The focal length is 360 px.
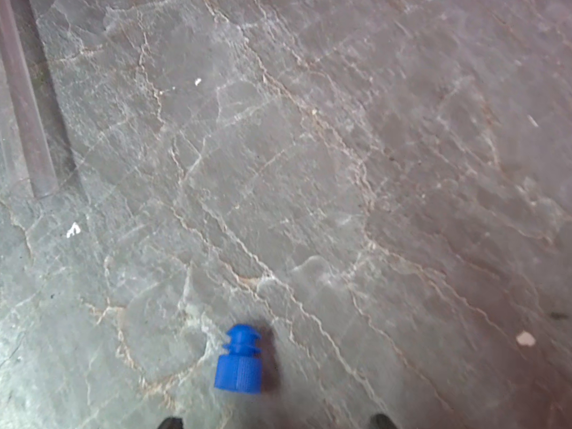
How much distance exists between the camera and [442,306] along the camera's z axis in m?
0.15

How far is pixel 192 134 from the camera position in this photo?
0.515 feet

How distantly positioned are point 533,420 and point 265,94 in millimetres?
164

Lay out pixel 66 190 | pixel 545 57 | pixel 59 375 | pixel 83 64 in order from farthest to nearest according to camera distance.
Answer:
pixel 545 57 → pixel 83 64 → pixel 66 190 → pixel 59 375

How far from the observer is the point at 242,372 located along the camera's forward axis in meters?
0.12

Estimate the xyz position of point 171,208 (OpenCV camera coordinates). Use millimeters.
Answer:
(-47, -2, 145)

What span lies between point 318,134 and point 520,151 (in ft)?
0.32

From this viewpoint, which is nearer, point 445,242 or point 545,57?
point 445,242

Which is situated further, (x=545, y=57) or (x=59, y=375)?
(x=545, y=57)

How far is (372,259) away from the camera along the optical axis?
149mm

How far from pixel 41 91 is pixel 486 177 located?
0.656 feet

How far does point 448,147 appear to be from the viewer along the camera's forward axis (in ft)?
0.56

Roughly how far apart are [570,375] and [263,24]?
7.66 inches

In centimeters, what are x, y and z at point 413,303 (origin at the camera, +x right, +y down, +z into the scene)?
(5.1, 3.4, 14.5)

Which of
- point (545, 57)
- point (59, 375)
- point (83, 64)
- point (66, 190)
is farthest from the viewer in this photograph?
point (545, 57)

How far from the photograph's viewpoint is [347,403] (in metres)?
0.13

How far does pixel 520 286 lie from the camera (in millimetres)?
154

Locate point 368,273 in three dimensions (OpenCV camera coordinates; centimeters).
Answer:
(3.3, 2.3, 14.7)

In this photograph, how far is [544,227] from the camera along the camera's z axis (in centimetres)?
16.5

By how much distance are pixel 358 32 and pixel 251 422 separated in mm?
173

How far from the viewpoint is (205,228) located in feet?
0.47

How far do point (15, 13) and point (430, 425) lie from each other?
24.0 cm
